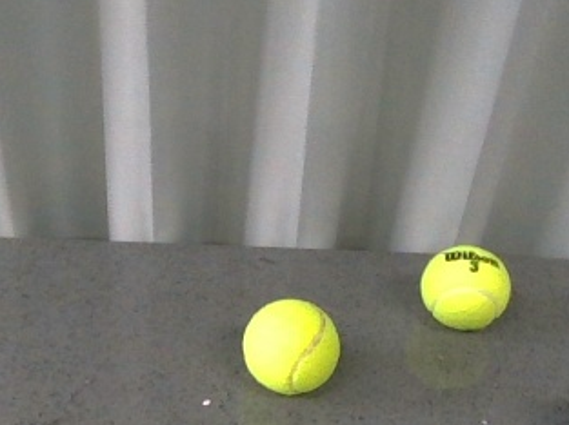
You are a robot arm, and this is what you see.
From where this photo was taken, how far away is the spot at pixel (373, 244)? I need it in centimeters. Just the number.
74.1
Estimate the distance between the camera and the spot at pixel (526, 280). I need it in centimeters. Just the number.
70.2
Q: distance between the spot at pixel (499, 316) and the spot at pixel (373, 244)? I need it in centimeters. Just the number.
15.1
Camera distance of the spot at pixel (155, 329)? I need it in centimeters. Just the number.
56.8
how far away is the spot at pixel (173, 109) from the camera in this shot
I need it in centimeters. Just the number.
63.6
